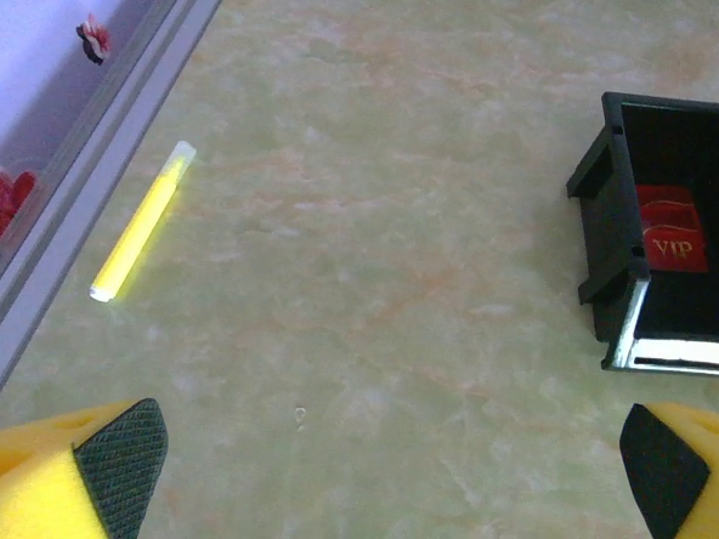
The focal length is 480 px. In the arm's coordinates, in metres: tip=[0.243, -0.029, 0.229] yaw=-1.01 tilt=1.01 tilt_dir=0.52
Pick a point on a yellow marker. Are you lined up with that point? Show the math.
Yellow marker: at (143, 222)
Where the gripper would land if lowered vertically: (370, 470)
Gap right in the image: about -0.168 m
Gap up in the image: about 0.157 m
Image right, in the arm's axes = (cos(yaw), sin(yaw)) = (cos(-1.01), sin(-1.01)) = (0.532, -0.847)
Image up, in the arm's axes = (-sin(yaw), cos(yaw)) = (0.847, 0.532)
Move = gap right * image right + gap up * image up = -0.168 * (0.532, -0.847) + 0.157 * (0.847, 0.532) = (0.044, 0.226) m
Target = tip + move = (0.243, -0.029) + (0.044, 0.226) = (0.287, 0.197) m
Length of the move = sqrt(0.044^2 + 0.226^2) = 0.230 m
Lined up (within 0.02 m)? 0.230 >= 0.02, so no
